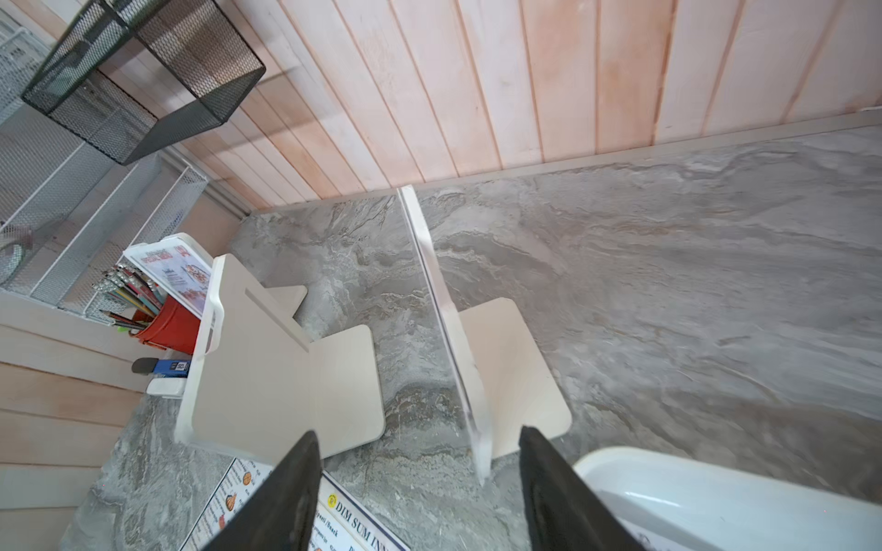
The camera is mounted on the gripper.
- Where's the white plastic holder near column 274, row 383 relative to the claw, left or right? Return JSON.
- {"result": "left"}
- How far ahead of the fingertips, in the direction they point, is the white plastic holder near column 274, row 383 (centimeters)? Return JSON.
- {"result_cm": 18.2}
